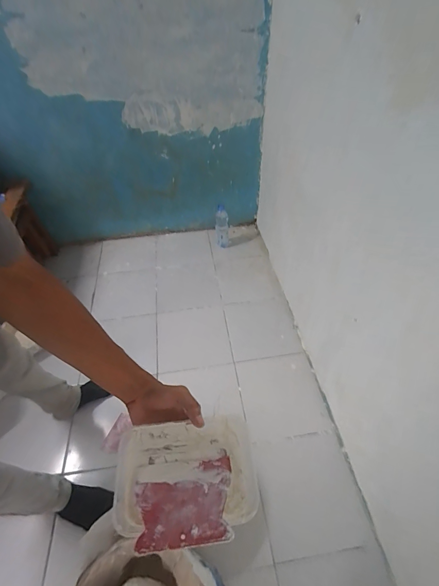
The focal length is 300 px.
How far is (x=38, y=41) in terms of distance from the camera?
42.79 inches

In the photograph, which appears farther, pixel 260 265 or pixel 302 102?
pixel 260 265

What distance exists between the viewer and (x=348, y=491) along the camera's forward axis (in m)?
0.96

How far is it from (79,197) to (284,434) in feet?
5.33

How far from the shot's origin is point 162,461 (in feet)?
1.43

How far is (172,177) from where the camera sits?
1.67 m

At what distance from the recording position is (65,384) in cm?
107.9

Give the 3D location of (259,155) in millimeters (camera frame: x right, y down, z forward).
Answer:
(220, -747, 1657)

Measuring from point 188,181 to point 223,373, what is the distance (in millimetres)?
1073

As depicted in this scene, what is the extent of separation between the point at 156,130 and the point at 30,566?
64.00 inches

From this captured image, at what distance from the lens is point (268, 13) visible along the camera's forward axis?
1.24 meters

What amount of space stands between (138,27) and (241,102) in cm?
53.4

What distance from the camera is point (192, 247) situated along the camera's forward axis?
1857 millimetres

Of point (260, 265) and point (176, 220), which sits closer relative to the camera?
point (260, 265)

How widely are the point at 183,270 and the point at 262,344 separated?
0.67 m

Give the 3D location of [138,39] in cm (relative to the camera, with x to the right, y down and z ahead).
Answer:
(-32.9, -103.0, 124.1)

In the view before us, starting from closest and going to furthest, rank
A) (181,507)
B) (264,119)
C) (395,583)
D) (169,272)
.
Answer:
(181,507)
(395,583)
(264,119)
(169,272)

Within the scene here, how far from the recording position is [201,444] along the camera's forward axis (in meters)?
0.44

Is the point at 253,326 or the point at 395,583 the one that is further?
the point at 253,326

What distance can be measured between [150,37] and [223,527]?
162.4cm

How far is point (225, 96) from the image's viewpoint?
1462 millimetres

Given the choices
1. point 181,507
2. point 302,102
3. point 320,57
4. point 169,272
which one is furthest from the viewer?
point 169,272

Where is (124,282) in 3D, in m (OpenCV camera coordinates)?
(-0.507, -0.054, 1.633)
